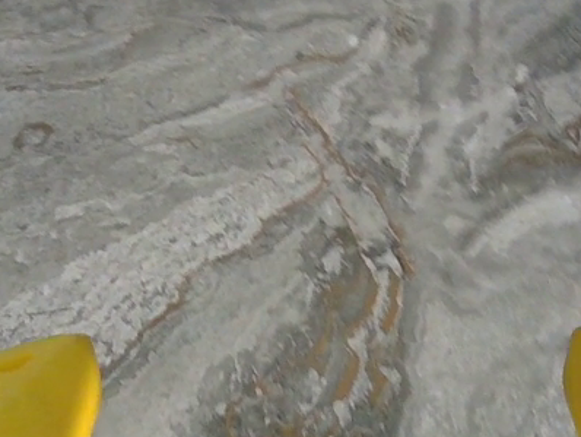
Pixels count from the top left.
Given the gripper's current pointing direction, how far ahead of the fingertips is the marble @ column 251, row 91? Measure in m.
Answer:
0.130
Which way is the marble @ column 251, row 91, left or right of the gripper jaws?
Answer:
left
